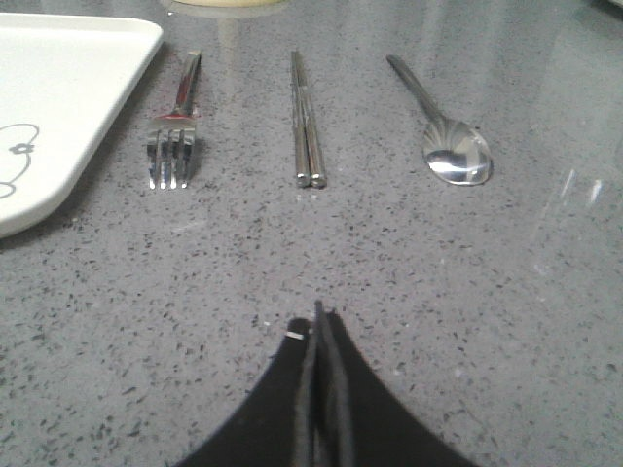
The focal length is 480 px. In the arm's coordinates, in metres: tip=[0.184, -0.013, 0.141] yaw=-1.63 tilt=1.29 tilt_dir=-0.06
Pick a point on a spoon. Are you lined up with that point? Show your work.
Spoon: pixel (450, 146)
Where the gripper would land if lowered vertically: (321, 431)
Offset right in the image: about 0.076 m
Offset up in the image: about 0.170 m
Image right, in the arm's axes = (cos(yaw), sin(yaw)) = (cos(-1.63), sin(-1.63)) = (-0.059, -0.998)
Image up, in the arm's axes = (-sin(yaw), cos(yaw)) = (0.998, -0.059)
Move = offset right * image right + offset up * image up = 0.076 * (-0.059, -0.998) + 0.170 * (0.998, -0.059) = (0.165, -0.086) m
New position = tip + move = (0.184, -0.013) + (0.165, -0.086) = (0.349, -0.099) m
Length of the move = sqrt(0.165^2 + (-0.086)^2) = 0.186 m
Lined up (within 0.02 m)? 0.186 >= 0.02, so no
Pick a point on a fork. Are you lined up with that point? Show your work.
Fork: pixel (176, 127)
Where the gripper would land if lowered vertically: (321, 431)
Offset right in the image: about -0.072 m
Offset up in the image: about 0.154 m
Image right, in the arm's axes = (cos(yaw), sin(yaw)) = (cos(-1.63), sin(-1.63)) = (-0.059, -0.998)
Image up, in the arm's axes = (-sin(yaw), cos(yaw)) = (0.998, -0.059)
Move = offset right * image right + offset up * image up = -0.072 * (-0.059, -0.998) + 0.154 * (0.998, -0.059) = (0.158, 0.063) m
New position = tip + move = (0.184, -0.013) + (0.158, 0.063) = (0.342, 0.050) m
Length of the move = sqrt(0.158^2 + 0.063^2) = 0.170 m
Lined up (within 0.02 m)? 0.170 >= 0.02, so no
